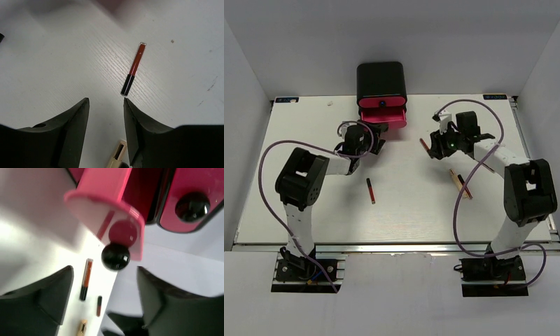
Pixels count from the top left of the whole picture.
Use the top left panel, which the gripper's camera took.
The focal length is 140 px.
1. If the gripper moves 5 centimetres in the direction it points, is it still short of the red-and-black stick near (134, 73), or not? Return a boolean.
true
2. Figure out whether the red-and-black stick near (134, 73) lies left or right of the hand.
right
